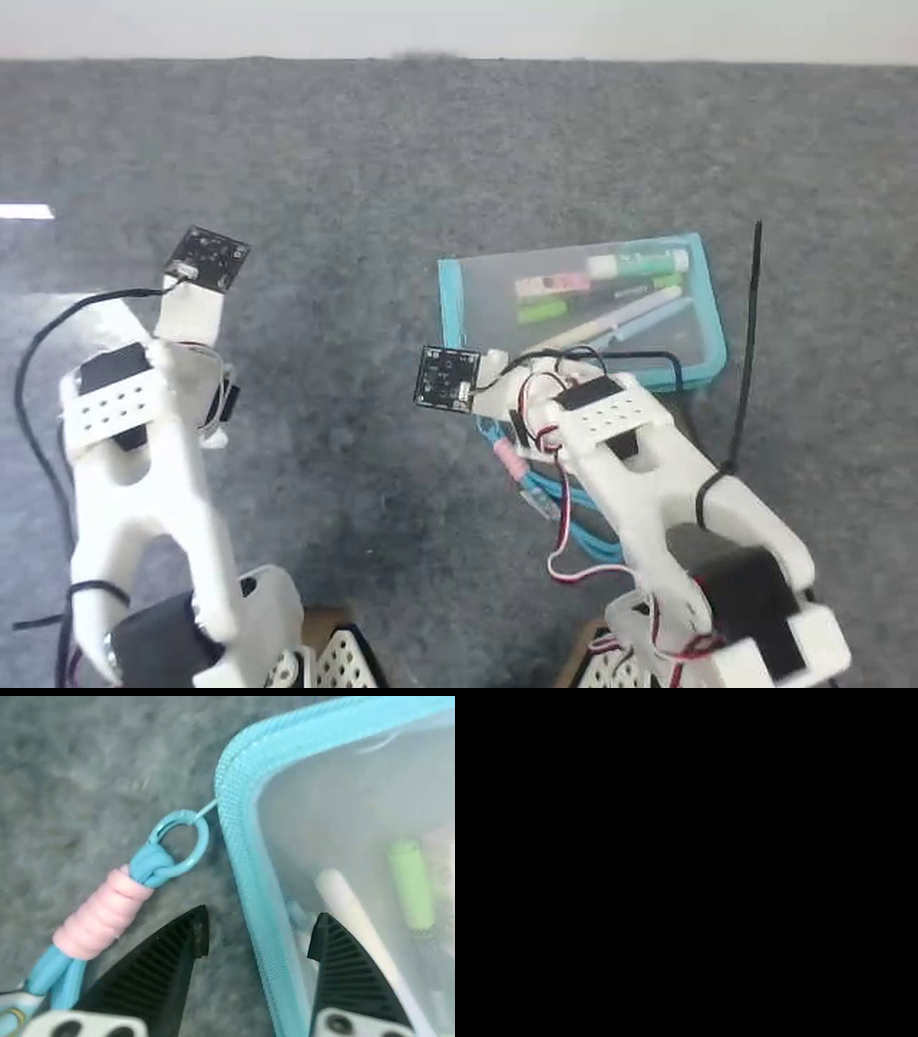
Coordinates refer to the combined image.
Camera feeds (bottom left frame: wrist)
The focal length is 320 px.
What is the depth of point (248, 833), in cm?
11.0
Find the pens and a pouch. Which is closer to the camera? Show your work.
Pens: pixel (411, 884), depth ≈ 13.3 cm
Pouch: pixel (245, 848), depth ≈ 11.1 cm
Comparison: 11.1 < 13.3
Closer to the camera: pouch
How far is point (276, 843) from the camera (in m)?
0.12
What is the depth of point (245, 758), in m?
0.10
